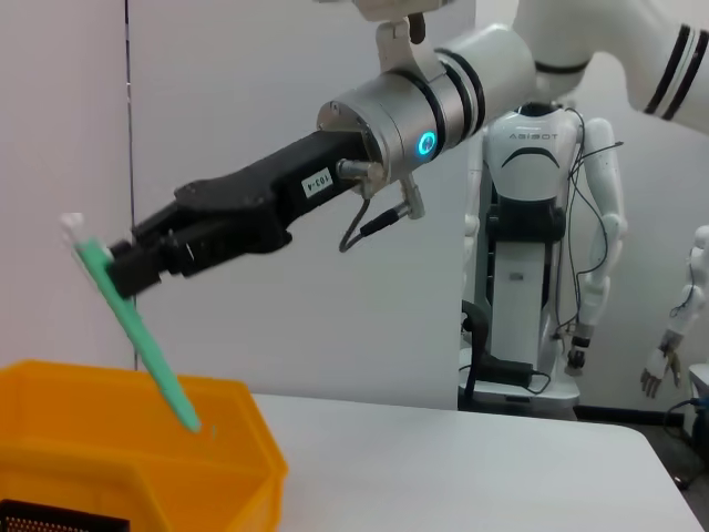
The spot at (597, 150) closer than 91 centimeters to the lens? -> No
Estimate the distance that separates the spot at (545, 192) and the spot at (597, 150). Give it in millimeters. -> Approx. 208 millimeters
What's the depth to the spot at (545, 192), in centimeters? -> Approx. 228 centimeters
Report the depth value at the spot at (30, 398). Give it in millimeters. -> Approx. 516 millimeters
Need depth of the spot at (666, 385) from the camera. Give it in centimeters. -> Approx. 270 centimeters
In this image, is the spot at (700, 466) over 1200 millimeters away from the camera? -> Yes
